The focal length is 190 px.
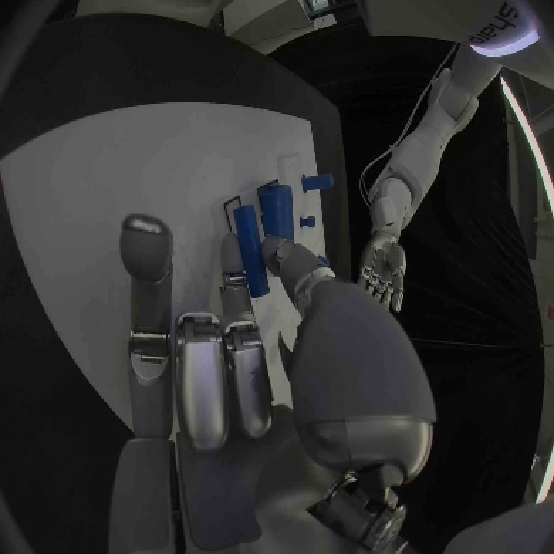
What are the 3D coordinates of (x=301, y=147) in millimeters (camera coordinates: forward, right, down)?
(269, 38, -160)

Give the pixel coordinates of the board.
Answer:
[95, 240]

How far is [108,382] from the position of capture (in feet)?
0.23

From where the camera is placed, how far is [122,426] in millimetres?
74

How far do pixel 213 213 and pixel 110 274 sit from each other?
3.09 inches

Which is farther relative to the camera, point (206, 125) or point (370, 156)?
point (370, 156)

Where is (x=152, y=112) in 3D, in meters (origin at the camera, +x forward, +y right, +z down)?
(0.086, -0.074, -0.081)

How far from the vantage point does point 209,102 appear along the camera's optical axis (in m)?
0.12

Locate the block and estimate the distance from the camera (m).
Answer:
(277, 212), 0.154 m

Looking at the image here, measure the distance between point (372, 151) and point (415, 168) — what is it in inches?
35.22

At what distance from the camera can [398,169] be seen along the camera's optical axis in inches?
13.92

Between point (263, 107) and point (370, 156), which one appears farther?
point (370, 156)

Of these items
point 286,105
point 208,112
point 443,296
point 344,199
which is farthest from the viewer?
point 443,296

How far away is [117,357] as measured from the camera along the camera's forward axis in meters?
0.07

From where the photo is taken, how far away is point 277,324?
200 mm

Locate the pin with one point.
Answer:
(252, 252)

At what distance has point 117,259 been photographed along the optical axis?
0.08 meters

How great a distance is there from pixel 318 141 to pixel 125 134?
1.195ft

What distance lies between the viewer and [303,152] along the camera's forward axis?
273 millimetres

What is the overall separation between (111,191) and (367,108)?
1.44 metres
